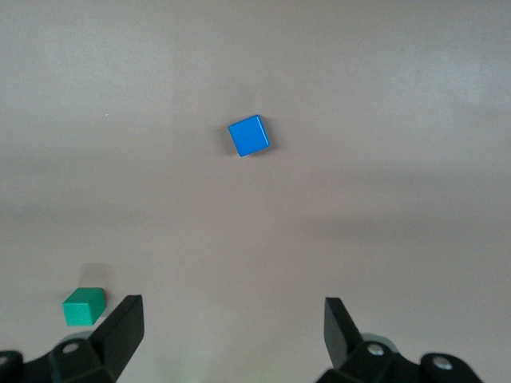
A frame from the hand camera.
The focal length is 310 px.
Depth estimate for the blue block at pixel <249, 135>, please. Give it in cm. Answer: about 46.5 centimetres
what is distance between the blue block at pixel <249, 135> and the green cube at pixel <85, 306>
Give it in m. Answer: about 0.423 metres
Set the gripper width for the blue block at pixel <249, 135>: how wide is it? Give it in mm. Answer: about 53 millimetres
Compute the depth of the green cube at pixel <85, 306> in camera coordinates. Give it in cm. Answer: about 54.9 centimetres
